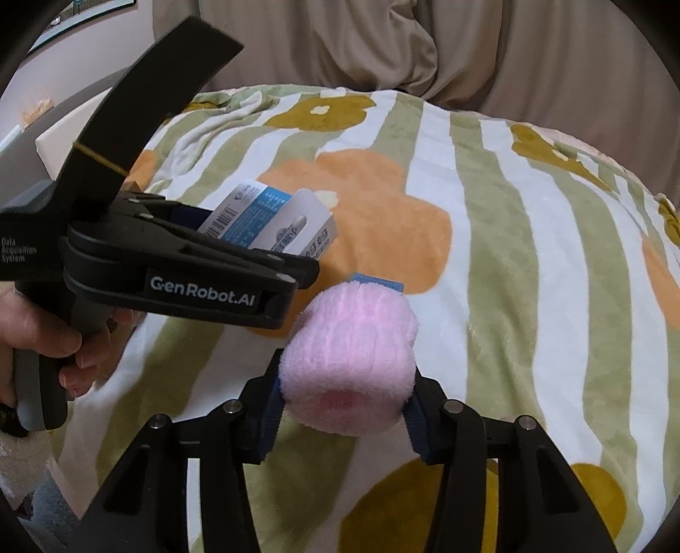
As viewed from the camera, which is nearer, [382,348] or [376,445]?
[382,348]

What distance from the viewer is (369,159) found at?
1.063ft

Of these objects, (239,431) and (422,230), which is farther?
(422,230)

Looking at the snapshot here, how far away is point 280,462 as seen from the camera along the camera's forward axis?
0.454 ft

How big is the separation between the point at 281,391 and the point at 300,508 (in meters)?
0.101

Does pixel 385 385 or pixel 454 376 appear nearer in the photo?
pixel 385 385

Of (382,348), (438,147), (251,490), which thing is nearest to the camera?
(382,348)

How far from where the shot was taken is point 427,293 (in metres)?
0.204

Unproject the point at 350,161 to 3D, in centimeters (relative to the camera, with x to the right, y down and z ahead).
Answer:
(1.5, -17.3, 32.2)

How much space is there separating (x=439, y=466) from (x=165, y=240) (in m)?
0.184

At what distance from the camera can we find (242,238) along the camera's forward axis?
5.98 inches

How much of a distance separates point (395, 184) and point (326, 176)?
8.8 centimetres

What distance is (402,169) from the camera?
306 mm

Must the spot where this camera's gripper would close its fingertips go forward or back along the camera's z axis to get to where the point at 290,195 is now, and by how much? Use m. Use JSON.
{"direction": "forward", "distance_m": 0.030}

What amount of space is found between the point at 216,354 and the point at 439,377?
0.569ft

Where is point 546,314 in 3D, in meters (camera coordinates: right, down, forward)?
(0.178, 0.021, 0.171)

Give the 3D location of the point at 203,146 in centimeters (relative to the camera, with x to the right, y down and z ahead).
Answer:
(-30.2, -31.8, 45.7)

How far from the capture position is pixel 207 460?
0.051 metres

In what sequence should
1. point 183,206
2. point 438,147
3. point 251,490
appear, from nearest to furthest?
point 251,490, point 183,206, point 438,147

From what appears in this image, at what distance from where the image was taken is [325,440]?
0.147m

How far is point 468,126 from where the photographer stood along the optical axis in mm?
436

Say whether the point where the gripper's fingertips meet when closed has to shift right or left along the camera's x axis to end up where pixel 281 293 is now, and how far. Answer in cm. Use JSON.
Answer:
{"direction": "left", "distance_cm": 2.3}

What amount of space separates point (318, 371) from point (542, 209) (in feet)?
0.934

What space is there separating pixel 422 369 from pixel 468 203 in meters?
0.178

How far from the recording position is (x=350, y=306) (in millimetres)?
106

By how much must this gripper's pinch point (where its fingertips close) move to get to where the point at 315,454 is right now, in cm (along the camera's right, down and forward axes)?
(-1.6, 6.8, 1.2)

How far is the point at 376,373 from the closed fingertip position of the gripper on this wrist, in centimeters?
4.7
